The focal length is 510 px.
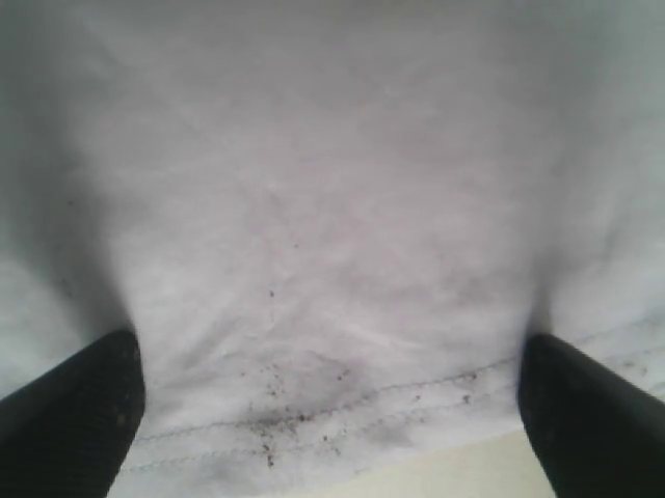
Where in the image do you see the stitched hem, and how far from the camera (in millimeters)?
(343, 410), 121 millimeters

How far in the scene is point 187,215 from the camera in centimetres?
10.7

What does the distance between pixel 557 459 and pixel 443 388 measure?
1.07 inches

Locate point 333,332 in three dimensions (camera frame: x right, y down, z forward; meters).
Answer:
(0.001, 0.024, 0.116)

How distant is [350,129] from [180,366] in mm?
65

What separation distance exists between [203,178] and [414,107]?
4.5 centimetres

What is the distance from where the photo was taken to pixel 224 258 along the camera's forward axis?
111mm

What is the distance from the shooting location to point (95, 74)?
3.89 inches

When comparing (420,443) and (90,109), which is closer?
(90,109)

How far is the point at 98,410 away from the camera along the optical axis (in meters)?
0.098

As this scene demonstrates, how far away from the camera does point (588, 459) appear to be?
0.306 ft

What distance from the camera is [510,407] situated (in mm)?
123

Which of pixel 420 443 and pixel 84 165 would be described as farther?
pixel 420 443

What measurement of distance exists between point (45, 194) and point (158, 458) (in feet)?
0.215

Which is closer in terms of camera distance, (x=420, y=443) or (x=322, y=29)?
(x=322, y=29)

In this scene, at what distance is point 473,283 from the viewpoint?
115 mm

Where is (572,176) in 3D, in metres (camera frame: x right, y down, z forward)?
(0.051, -0.011, 0.109)

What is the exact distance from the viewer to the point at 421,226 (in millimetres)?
111
